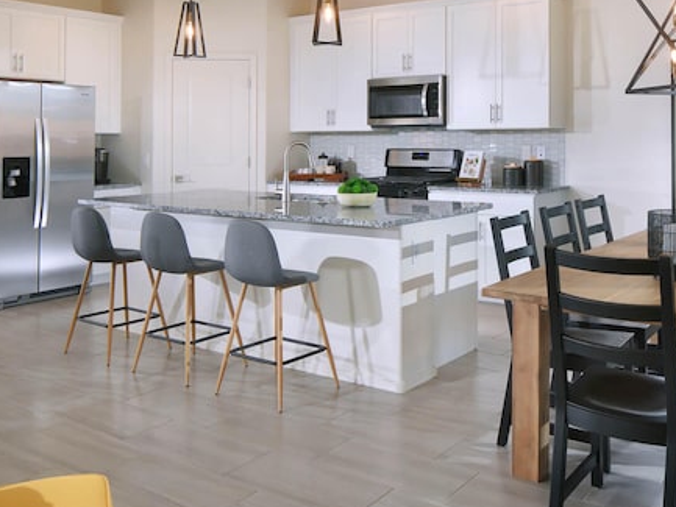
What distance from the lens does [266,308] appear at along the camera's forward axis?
4.96 m

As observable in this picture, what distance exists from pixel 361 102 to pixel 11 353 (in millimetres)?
3663

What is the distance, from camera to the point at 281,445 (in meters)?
3.59

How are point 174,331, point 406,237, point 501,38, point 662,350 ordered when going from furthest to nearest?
point 501,38
point 174,331
point 406,237
point 662,350

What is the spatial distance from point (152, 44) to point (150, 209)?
286 cm

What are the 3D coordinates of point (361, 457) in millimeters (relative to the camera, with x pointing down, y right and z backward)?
(824, 94, -3452)

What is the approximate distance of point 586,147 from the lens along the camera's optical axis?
658 centimetres

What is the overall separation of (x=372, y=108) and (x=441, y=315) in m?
3.02

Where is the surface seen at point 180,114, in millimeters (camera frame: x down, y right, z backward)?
(-1219, -1385, -7627)

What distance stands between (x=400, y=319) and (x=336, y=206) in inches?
35.3

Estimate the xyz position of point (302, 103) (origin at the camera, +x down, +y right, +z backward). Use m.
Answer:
(-1.35, -0.32, -7.80)

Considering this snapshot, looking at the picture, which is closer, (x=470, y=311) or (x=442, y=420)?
(x=442, y=420)

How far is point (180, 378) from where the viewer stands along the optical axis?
4598 millimetres

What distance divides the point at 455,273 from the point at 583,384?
2.07 meters

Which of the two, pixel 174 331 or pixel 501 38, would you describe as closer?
pixel 174 331

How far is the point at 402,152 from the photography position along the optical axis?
24.5 feet

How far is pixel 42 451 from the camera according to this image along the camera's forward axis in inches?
138

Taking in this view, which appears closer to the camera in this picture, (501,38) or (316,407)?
(316,407)

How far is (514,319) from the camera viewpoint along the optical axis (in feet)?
10.1

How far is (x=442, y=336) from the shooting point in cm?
480

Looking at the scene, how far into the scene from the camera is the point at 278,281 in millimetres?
4163

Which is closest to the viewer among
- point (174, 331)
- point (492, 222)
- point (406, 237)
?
point (492, 222)

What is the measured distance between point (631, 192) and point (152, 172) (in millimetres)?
4022
